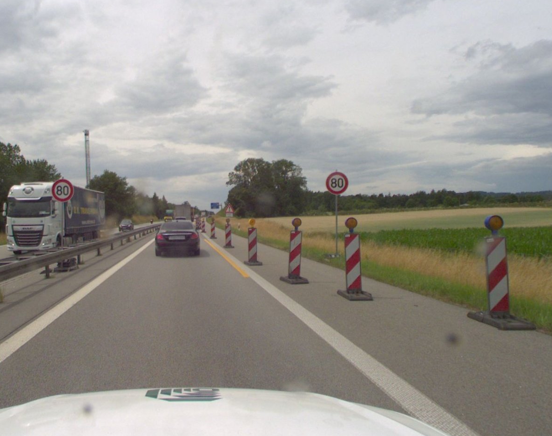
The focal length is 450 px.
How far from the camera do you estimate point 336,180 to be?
51.2ft

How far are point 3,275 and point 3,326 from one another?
2675mm

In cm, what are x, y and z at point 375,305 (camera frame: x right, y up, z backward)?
(159, -145, -815)

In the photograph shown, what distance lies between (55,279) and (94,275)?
3.64ft

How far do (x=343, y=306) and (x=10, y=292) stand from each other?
7408mm

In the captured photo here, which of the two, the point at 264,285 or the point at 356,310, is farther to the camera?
the point at 264,285

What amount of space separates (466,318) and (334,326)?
2.02 metres

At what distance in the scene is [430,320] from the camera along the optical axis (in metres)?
7.00

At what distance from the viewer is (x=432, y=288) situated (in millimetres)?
9649

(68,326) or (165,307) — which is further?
(165,307)

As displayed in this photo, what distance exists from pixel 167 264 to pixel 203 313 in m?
7.97

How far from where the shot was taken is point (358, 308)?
7.94 meters

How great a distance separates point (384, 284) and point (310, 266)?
3.69 meters

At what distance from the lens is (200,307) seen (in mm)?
7569

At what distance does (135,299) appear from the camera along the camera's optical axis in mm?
8063

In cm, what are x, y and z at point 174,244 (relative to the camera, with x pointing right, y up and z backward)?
(-384, -101, -1653)

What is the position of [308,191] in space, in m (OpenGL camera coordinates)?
(0.97, 0.88, -15.66)

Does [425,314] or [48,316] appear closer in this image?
[48,316]

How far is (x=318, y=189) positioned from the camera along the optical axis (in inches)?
622

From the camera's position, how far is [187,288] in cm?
972

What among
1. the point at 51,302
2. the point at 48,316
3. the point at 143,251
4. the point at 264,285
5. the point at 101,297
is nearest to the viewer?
the point at 48,316

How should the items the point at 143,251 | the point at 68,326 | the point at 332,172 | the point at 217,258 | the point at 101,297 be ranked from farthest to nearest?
the point at 143,251
the point at 217,258
the point at 332,172
the point at 101,297
the point at 68,326

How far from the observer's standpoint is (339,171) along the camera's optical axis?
15.8 meters
